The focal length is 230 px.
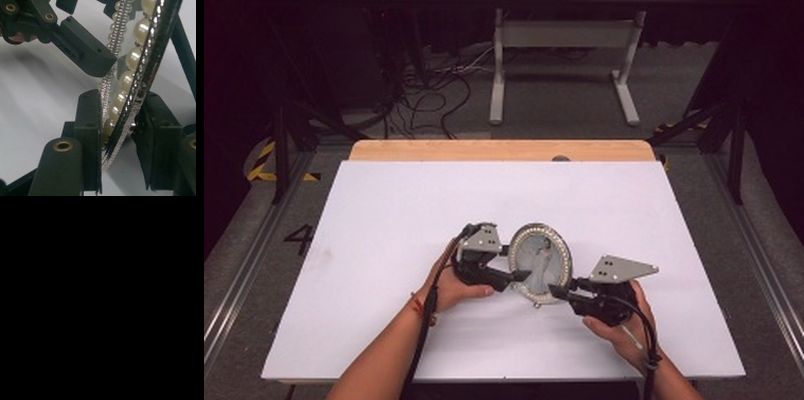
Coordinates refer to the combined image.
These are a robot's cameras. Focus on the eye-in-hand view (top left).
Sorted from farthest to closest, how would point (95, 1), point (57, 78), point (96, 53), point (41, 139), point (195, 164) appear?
1. point (95, 1)
2. point (57, 78)
3. point (41, 139)
4. point (96, 53)
5. point (195, 164)

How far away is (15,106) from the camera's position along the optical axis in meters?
0.22

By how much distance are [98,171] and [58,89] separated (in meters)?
0.16

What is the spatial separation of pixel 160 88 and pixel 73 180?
0.573 ft

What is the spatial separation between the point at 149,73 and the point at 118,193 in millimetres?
112

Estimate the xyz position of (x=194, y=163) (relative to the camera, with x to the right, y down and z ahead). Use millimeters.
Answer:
(25, 17, 61)

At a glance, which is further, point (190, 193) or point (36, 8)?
point (36, 8)

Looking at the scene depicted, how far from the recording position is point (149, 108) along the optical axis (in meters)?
0.09

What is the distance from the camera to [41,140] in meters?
0.19

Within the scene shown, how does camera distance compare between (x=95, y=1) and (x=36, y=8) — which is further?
(x=95, y=1)

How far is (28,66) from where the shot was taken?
0.833ft

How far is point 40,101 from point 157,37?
171mm

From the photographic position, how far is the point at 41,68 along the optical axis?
249mm

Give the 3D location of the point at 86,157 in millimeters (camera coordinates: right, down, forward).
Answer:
(-4, 19, 74)

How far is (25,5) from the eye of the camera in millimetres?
144

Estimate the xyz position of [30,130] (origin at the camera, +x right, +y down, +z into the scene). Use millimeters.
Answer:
(-58, 28, 196)

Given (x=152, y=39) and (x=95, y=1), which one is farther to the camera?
(x=95, y=1)

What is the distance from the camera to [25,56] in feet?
0.87

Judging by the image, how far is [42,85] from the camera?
231 millimetres

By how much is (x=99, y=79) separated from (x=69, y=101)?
0.122ft

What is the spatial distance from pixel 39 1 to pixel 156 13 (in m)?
0.10

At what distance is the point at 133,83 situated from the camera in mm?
74

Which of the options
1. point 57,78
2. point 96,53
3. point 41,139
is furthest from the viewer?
point 57,78
